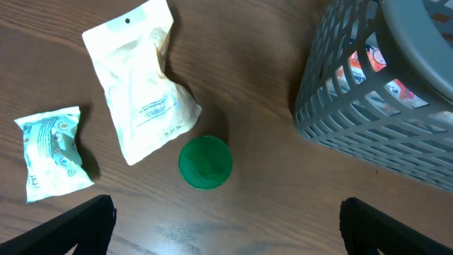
> To place a caption next to the white pouch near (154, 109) inside the gap between the white pouch and the gripper, should it sit to the right or left of the white pouch?
Right
> From the camera's view, which way should the gripper move to reach the white pouch: left or right?
Left
> If the photo were rotated 90 degrees clockwise, which would be further left: the white pouch or the green plastic lid?
The green plastic lid
